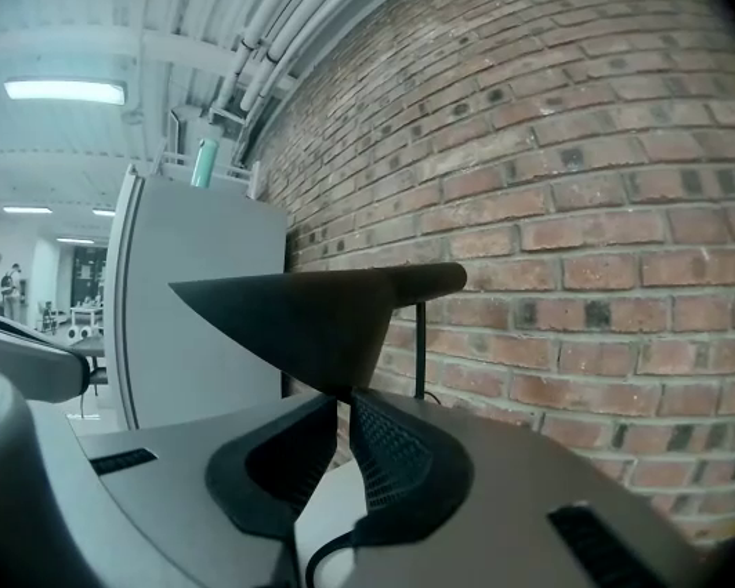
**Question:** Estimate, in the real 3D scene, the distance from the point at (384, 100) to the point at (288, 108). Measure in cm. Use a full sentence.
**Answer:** distance from the point at (384, 100) to the point at (288, 108) is roughly 101.1cm

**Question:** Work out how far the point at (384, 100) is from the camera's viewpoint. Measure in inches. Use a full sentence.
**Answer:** Looking through the camera, the point at (384, 100) is about 18.5in away.

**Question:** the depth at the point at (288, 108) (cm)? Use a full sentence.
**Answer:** From where the picture was taken, the point at (288, 108) is about 101.0cm away.

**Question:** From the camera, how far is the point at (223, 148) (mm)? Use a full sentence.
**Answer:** Along the camera's viewing axis, the point at (223, 148) is 1374mm out.

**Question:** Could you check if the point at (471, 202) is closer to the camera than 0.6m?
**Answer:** Yes.

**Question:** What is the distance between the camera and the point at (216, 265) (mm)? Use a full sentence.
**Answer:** Along the camera's viewing axis, the point at (216, 265) is 525mm out.

